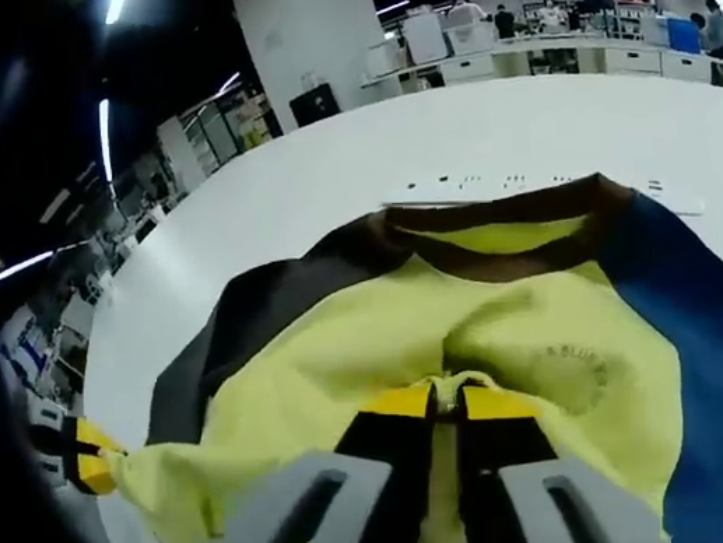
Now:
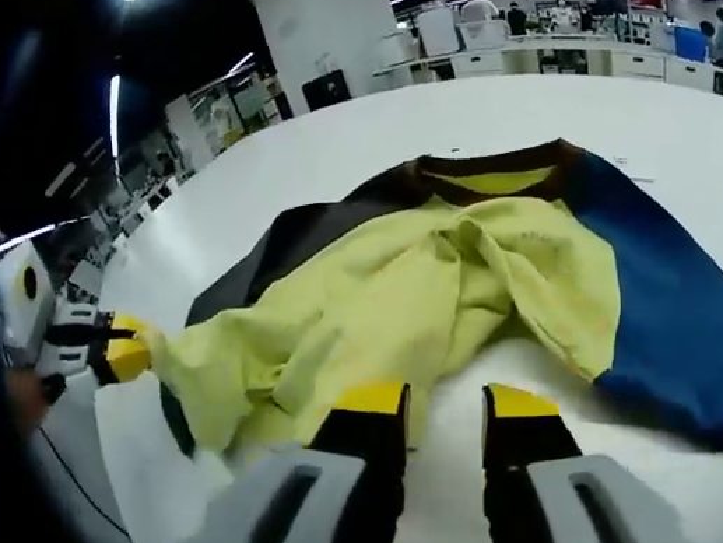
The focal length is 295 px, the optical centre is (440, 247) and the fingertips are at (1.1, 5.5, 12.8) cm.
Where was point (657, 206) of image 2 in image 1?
out of view
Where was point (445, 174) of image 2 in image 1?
[427, 229]
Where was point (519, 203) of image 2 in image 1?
[543, 287]
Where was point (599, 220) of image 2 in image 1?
[651, 299]
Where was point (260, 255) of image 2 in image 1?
[210, 336]
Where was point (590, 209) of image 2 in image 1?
[640, 281]
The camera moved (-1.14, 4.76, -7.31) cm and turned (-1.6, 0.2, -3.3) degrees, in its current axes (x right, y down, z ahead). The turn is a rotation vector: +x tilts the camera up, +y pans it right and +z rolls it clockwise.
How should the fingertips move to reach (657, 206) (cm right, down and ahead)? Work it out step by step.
Same point in image 1: out of view, so can't triangulate
Estimated depth: about 16.8 cm
Right of the camera: about 15.5 cm
Down from the camera: about -3.0 cm
Offset = (right, down, depth) - fingertips = (15.5, -3.0, 16.8) - (1.1, 5.5, 12.8) = (14.4, -8.5, 4.0) cm
Between the fingers? no
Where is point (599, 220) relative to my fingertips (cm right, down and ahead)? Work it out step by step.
Same point in image 1: (651, 299)
Lens distortion: too large to triangulate
Estimated depth: about 19.8 cm
Right of the camera: about 11.9 cm
Down from the camera: about -2.1 cm
Offset = (right, down, depth) - fingertips = (11.9, -2.1, 19.8) - (1.1, 5.5, 12.8) = (10.8, -7.6, 7.0) cm
Between the fingers? no
